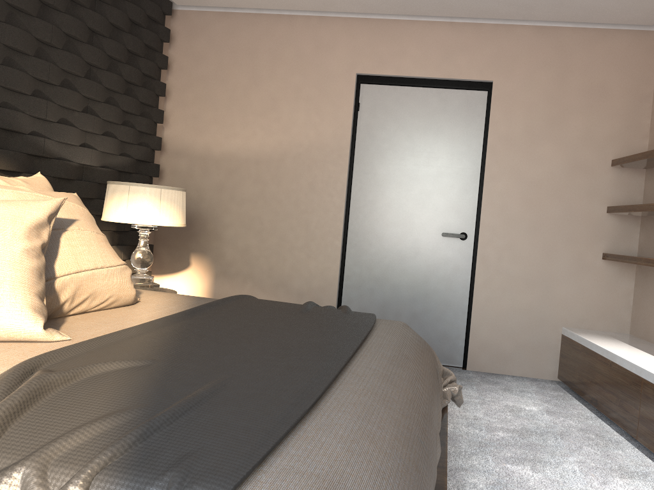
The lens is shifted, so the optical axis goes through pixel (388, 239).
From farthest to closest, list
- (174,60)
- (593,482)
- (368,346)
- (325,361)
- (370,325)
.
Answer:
(174,60), (593,482), (370,325), (368,346), (325,361)

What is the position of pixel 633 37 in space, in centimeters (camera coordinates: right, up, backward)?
(170, 140, -390)

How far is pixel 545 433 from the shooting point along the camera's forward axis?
2.88 metres

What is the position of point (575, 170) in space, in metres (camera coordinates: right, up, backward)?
(1.32, 0.49, -3.96)

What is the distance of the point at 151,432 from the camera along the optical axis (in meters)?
0.95

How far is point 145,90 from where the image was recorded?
390 cm

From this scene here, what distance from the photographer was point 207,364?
4.33 ft

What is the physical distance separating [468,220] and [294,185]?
132cm

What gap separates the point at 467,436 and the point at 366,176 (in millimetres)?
2110

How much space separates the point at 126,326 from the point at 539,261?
2.96 meters

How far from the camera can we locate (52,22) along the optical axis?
3.01 meters

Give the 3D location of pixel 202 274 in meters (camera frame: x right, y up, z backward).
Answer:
(-1.43, -0.27, -4.31)

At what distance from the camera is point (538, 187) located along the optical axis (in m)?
3.99

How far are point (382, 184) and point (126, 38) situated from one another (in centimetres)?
196

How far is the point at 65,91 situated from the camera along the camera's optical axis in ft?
10.2

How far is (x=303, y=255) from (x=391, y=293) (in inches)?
28.4

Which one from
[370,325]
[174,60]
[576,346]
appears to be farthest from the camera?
[174,60]

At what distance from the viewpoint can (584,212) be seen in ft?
13.0

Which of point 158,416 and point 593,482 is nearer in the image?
point 158,416

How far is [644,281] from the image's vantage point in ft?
12.4

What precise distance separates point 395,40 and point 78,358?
3406 millimetres

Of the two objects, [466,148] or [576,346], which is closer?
[576,346]

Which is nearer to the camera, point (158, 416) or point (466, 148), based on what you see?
point (158, 416)
